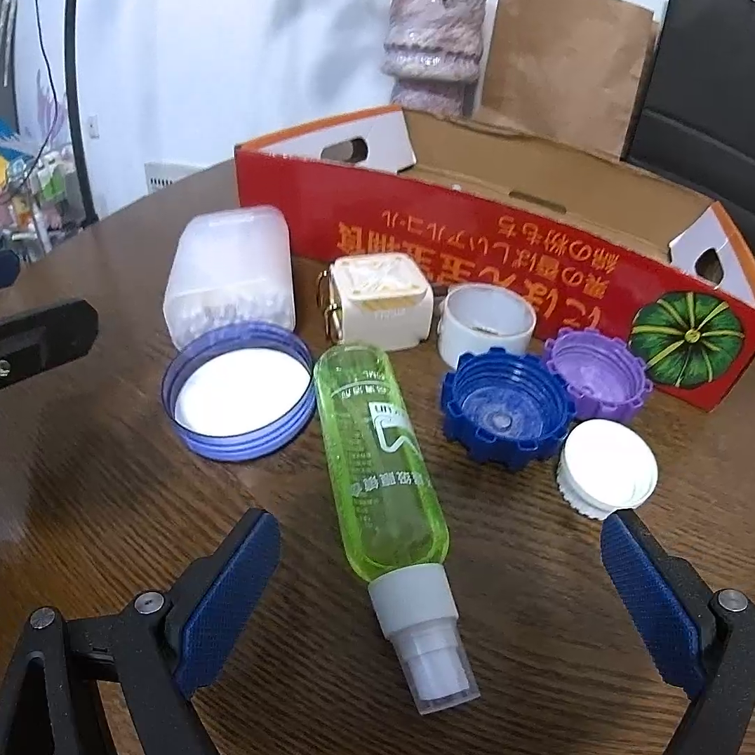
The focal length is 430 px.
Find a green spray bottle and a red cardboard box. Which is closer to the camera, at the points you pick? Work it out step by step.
Green spray bottle: at (391, 517), depth ≈ 11.7 cm
Red cardboard box: at (582, 232), depth ≈ 17.6 cm
Depths: 11.7 < 17.6
Answer: green spray bottle
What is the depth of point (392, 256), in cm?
20.8
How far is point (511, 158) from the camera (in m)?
0.368
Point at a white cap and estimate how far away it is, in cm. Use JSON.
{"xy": [414, 603], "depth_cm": 10.1}
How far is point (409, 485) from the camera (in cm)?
12.2
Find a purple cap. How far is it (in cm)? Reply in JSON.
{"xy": [609, 384], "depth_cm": 18.8}
